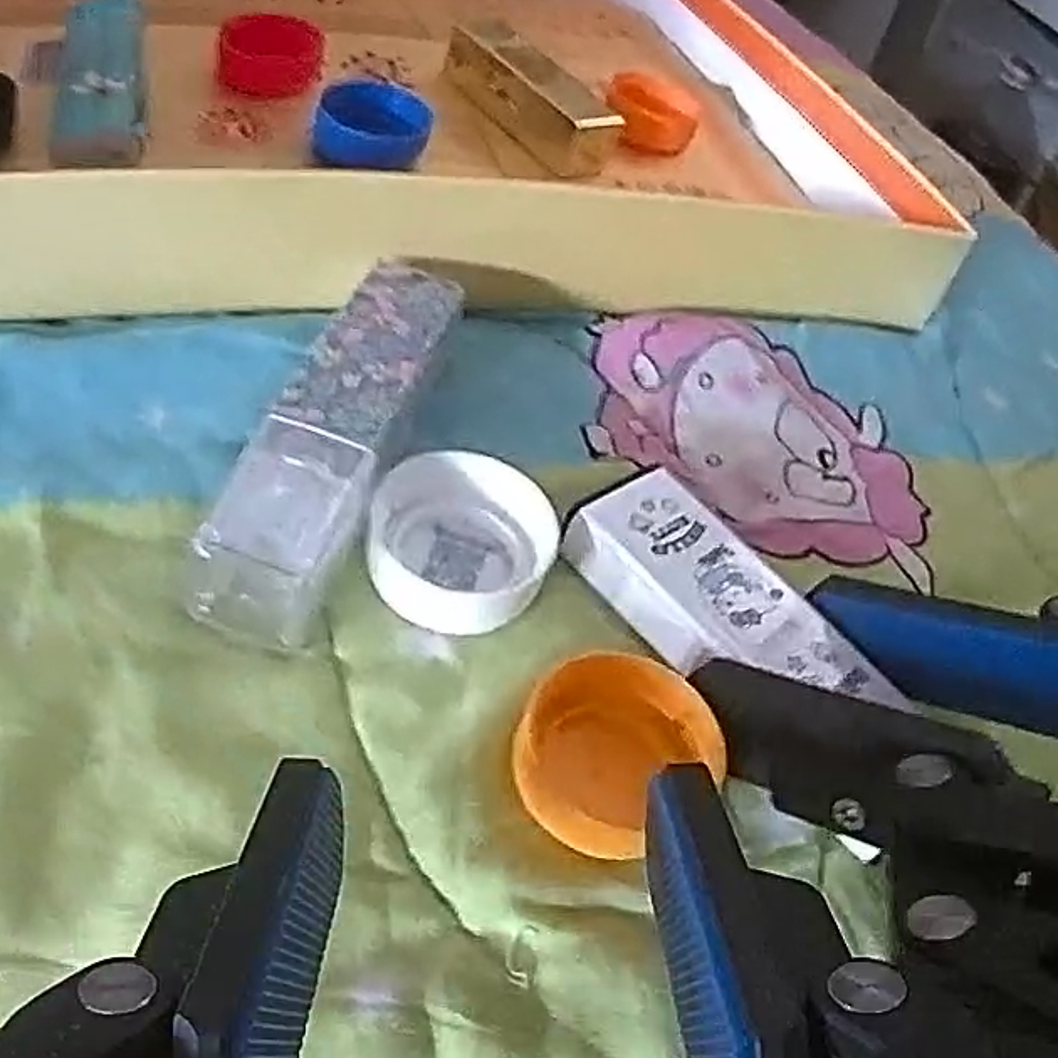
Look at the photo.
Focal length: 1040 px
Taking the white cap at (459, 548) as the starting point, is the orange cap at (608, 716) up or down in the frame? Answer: down
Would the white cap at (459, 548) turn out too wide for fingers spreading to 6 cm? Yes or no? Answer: no
